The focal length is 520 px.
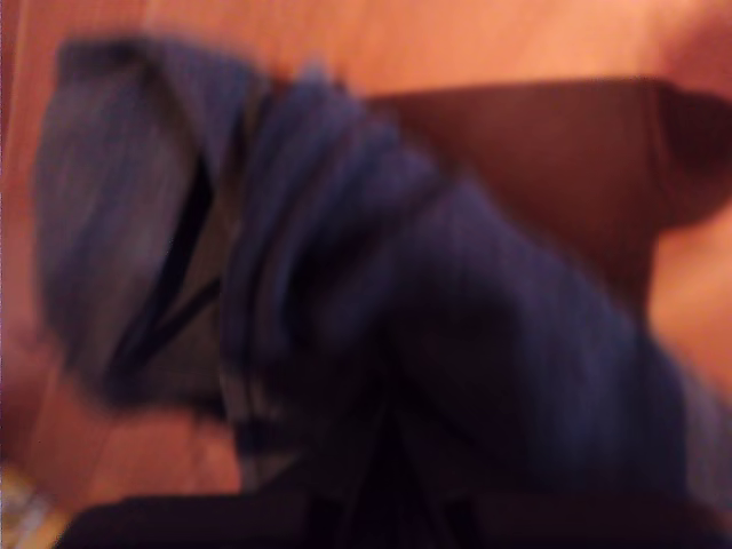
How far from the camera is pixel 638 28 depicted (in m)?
0.089

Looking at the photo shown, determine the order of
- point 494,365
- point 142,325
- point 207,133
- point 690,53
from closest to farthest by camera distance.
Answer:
point 690,53 < point 494,365 < point 207,133 < point 142,325

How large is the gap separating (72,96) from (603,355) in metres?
0.165

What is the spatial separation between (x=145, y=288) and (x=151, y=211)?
27 millimetres

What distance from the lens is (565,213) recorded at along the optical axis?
10.8 cm

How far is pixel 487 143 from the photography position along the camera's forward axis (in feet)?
0.360

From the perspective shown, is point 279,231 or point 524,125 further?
point 279,231

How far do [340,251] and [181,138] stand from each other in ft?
0.201

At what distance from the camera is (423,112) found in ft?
0.374

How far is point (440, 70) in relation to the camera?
0.359 ft

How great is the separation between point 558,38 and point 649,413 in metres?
0.077

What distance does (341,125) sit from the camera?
0.119 meters

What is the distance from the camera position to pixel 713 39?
0.084 metres

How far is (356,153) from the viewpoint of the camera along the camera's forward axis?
11.7 cm

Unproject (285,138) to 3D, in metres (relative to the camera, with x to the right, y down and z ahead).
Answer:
(-0.022, -0.035, 0.123)

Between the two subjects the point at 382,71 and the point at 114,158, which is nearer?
the point at 382,71

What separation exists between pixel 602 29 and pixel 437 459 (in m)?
0.081

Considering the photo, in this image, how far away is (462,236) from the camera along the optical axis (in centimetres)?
11.4

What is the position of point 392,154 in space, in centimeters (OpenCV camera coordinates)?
(0.3, -2.9, 11.6)

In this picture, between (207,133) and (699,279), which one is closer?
(699,279)

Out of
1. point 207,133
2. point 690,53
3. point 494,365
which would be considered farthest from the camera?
point 207,133

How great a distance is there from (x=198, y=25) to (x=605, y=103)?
0.103 m

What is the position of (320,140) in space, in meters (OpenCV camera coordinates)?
(-0.014, -0.034, 0.121)
